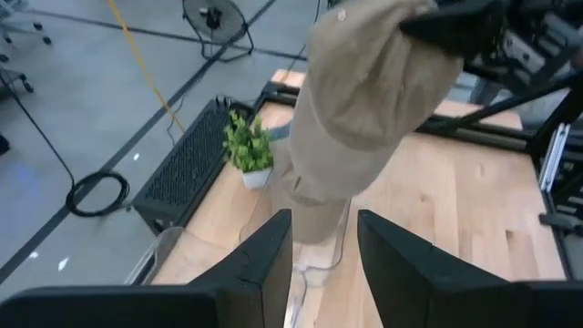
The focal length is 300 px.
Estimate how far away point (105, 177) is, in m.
1.572
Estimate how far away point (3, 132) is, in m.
2.020
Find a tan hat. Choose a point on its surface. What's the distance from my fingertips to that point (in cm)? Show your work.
Where the fingertips would meet: pixel (321, 218), depth ≈ 11.0 cm
Tan hat: pixel (381, 76), depth ≈ 29.4 cm
Ahead = object depth - fingertip depth = 29.4 - 11.0 = 18.4 cm
Right of the fingertips ≈ 7.7 cm
Down from the fingertips ≈ -10.9 cm
Straight-line distance = √(ahead² + right² + down²) = √(18.4² + 7.7² + (-10.9)²) = 22.7 cm
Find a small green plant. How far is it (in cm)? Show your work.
Position in the image: (246, 144)
Edges: (241, 117), (251, 170)
Apparent size = √((251 - 241)² + (170 - 117)²) = 54 px
Actual size ≈ 10.9 cm
Distance = focal length · actual size / apparent size = 300 · 10.9 / 54 = 60.6 cm
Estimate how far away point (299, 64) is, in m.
2.684
